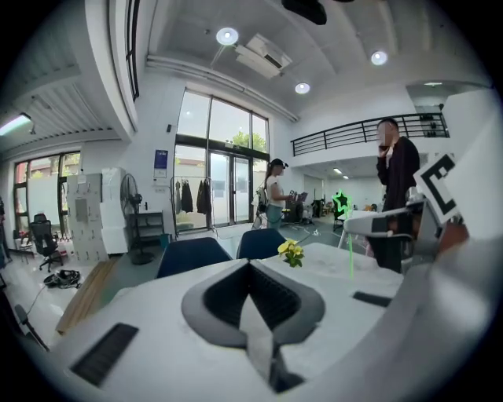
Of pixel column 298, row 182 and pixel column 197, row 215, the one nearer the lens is pixel column 197, row 215.
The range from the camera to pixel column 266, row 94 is 12 ft.
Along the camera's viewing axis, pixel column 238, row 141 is 12 ft out.
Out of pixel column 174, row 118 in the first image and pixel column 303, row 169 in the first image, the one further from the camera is pixel column 303, row 169 in the first image.
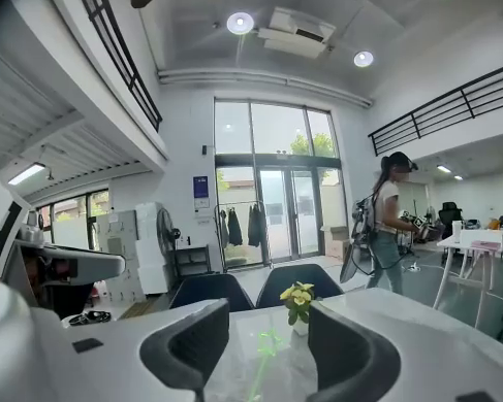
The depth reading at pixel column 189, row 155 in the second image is 11 ft.
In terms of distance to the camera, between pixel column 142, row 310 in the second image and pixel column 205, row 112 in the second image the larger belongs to pixel column 205, row 112 in the second image.
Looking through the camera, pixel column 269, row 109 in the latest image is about 13 ft away.
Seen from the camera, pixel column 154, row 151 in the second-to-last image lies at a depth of 7 ft.
